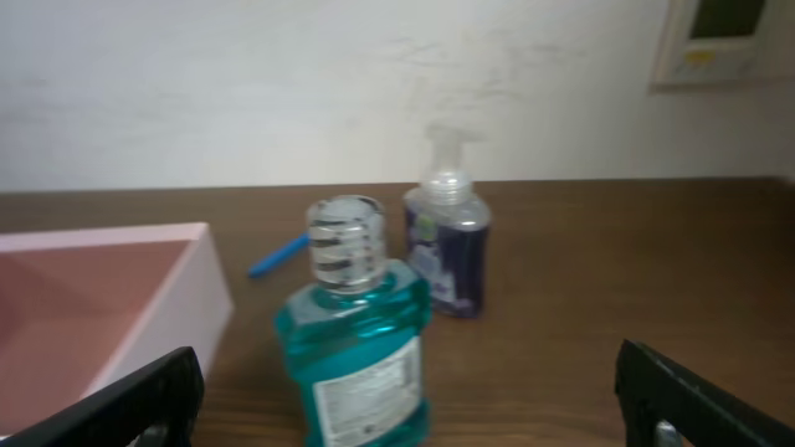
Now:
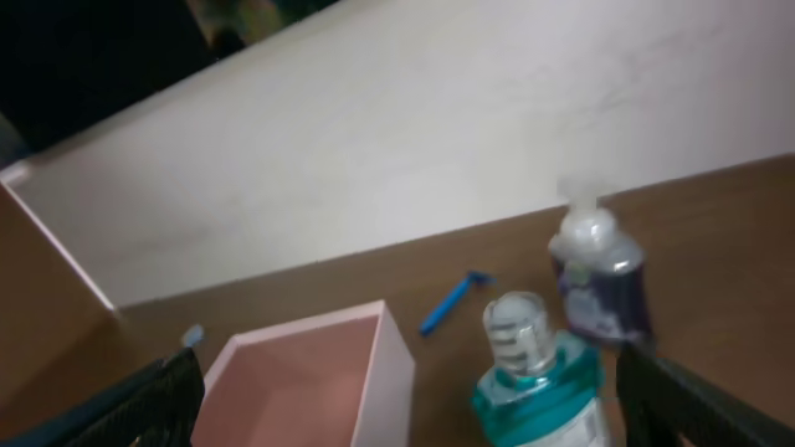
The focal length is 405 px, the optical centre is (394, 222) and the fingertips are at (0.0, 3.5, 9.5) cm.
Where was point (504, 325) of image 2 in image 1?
[331, 222]
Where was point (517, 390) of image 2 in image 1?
[331, 310]
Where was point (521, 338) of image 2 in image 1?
[346, 239]
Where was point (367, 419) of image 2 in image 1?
[141, 348]
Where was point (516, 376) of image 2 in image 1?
[333, 295]
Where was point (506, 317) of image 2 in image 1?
[335, 215]
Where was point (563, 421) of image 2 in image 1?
[377, 359]
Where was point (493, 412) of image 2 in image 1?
[298, 334]
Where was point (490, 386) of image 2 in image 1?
[300, 305]
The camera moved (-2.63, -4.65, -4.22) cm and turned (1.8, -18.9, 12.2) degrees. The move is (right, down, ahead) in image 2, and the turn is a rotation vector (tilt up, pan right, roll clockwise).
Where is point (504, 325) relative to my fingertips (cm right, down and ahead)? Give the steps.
Match in image 1: (331, 222)
Lens distortion: small
Corrected for the turn = (331, 222) rotated by (-1.8, 18.9, -12.2) degrees = (468, 234)
Parallax in y = 234 - 325 = -91 px
Pixels from centre = 234 - 222 = 12 px
Depth = (focal length × move down - pixels from centre × move ahead) / parallax = (405 × (-4.65) - 12 × (-4.22)) / (-91) = (-1883.25 - (-50.64)) / (-91) = -1832.61 / (-91) = 20.1 cm
Right of the camera = (x - centre x) × depth / focal length = (504 - 394) × 20.1 / 405 = 5.5 cm
Down from the camera = (y - centre y) × depth / focal length = (325 - 222) × 20.1 / 405 = 5.1 cm
Offset = (right, down, depth) - fingertips = (5.5, 5.1, 20.1) - (0.0, 3.5, 9.5) = (5.5, 1.6, 10.6) cm
Is that point where the fingertips would close? no
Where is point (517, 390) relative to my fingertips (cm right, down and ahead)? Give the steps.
Match in image 1: (331, 310)
Lens distortion: small
Corrected for the turn = (331, 310) rotated by (-1.8, 18.9, -12.2) degrees = (487, 322)
Parallax in y = 322 - 390 = -68 px
Pixels from centre = 322 - 222 = 100 px
Depth = (focal length × move down - pixels from centre × move ahead) / parallax = (405 × (-4.65) - 100 × (-4.22)) / (-68) = (-1883.25 - (-422)) / (-68) = -1461.25 / (-68) = 21.5 cm
Right of the camera = (x - centre x) × depth / focal length = (517 - 394) × 21.5 / 405 = 6.5 cm
Down from the camera = (y - centre y) × depth / focal length = (390 - 222) × 21.5 / 405 = 8.9 cm
Offset = (right, down, depth) - fingertips = (6.5, 8.9, 21.5) - (0.0, 3.5, 9.5) = (6.5, 5.4, 12.0) cm
Is that point where the fingertips would close? no
